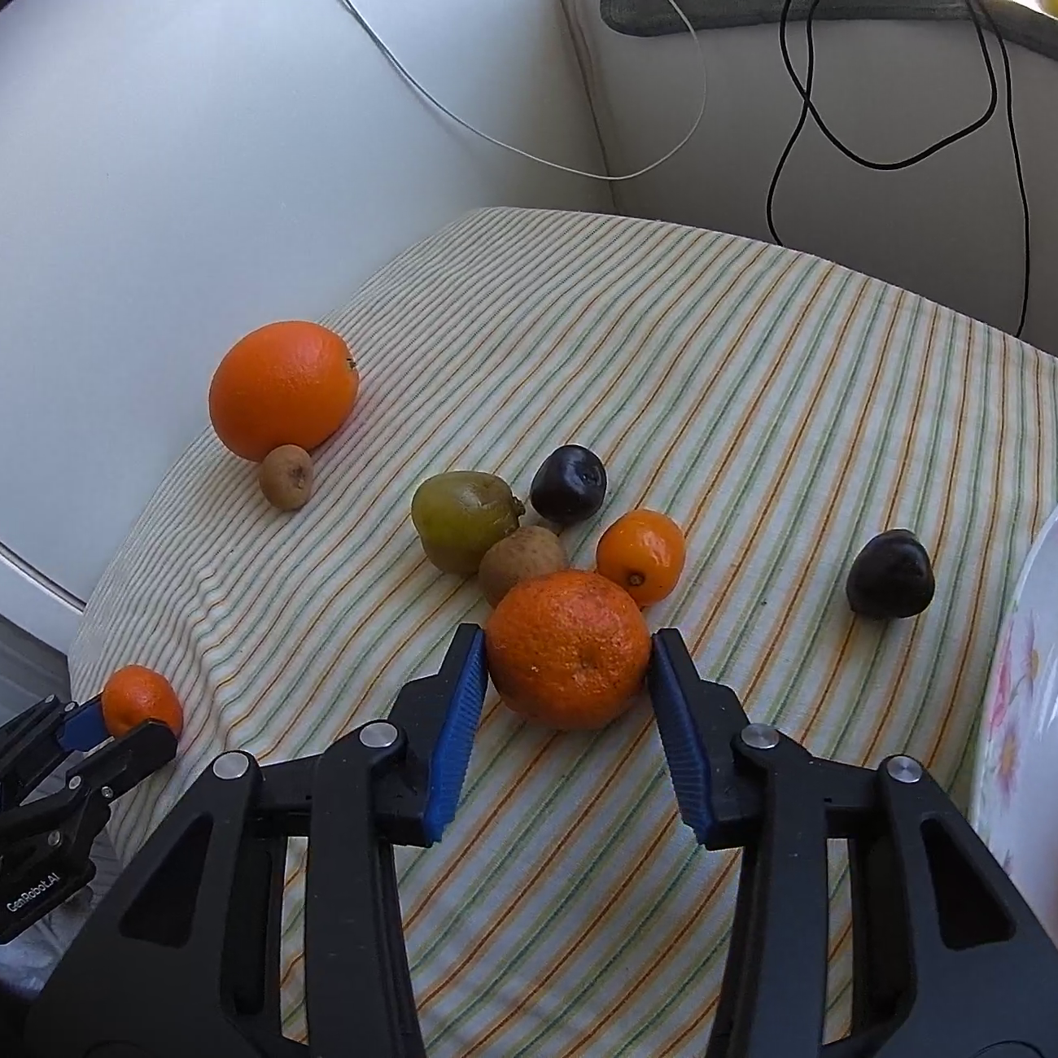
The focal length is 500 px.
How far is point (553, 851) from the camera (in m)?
0.104
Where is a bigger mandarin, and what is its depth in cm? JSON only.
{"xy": [570, 646], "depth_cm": 10.4}
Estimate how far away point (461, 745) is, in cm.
8.8
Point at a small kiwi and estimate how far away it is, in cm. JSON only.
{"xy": [286, 477], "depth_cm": 18.8}
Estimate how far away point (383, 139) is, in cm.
27.0
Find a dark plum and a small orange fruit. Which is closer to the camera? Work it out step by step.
Dark plum: at (567, 481), depth ≈ 15.0 cm
Small orange fruit: at (640, 556), depth ≈ 12.5 cm
Depths: 12.5 < 15.0
Answer: small orange fruit
